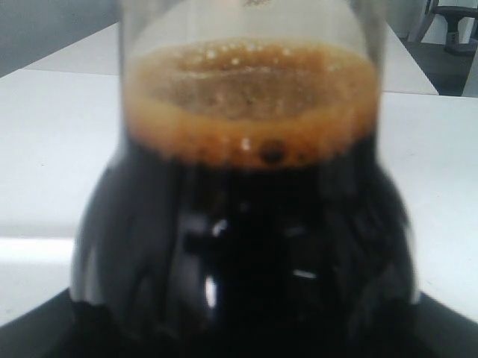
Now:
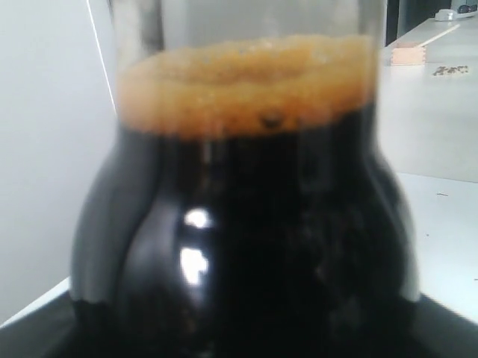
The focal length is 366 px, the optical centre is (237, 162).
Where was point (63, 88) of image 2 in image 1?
out of view
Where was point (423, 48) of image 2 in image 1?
out of view
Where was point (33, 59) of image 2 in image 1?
out of view
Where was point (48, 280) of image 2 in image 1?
out of view
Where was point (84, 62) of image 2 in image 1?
out of view
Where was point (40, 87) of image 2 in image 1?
out of view
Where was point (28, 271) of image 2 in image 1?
out of view
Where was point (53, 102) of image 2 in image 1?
out of view
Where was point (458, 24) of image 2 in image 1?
out of view
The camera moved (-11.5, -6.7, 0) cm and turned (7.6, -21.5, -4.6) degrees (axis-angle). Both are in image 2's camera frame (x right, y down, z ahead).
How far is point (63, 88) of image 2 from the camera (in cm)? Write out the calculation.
Match in image 1: out of view, so can't triangulate
Estimated depth ≈ 79.8 cm
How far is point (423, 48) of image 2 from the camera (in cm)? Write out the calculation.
Match in image 1: out of view, so can't triangulate
Estimated depth ≈ 132.4 cm
